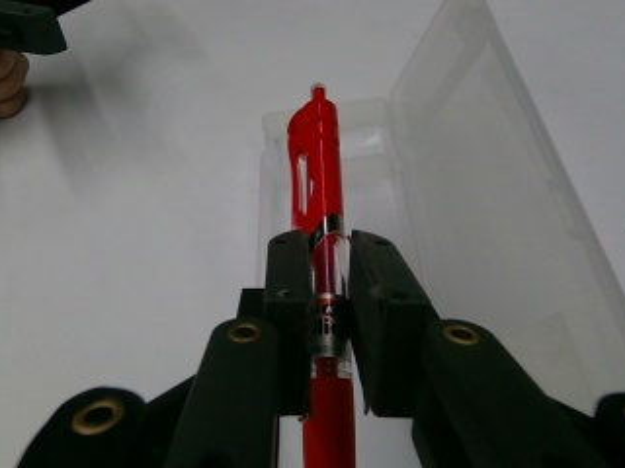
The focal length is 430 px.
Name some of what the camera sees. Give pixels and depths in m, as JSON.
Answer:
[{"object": "pen", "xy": [315, 184], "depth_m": 0.100}]

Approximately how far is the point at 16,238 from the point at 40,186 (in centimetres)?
4.1

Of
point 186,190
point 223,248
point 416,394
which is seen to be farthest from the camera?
point 186,190

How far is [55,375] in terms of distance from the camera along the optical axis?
19.7 cm

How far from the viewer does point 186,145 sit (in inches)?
10.63

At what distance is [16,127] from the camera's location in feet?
0.999

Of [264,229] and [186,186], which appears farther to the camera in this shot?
[186,186]

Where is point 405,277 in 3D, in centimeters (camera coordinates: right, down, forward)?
(1.6, 0.8, 7.7)

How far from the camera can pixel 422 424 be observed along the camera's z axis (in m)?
0.069

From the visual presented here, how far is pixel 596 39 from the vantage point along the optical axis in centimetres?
27.2

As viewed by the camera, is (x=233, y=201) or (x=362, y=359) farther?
(x=233, y=201)

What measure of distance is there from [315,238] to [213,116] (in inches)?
8.42

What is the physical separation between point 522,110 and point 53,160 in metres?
0.300

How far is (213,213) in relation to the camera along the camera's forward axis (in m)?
0.238

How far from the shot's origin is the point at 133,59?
1.084 ft

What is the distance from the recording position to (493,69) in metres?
0.271

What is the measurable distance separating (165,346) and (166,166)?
0.117 m

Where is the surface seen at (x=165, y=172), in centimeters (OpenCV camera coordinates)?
(-9.3, -3.9, 26.0)
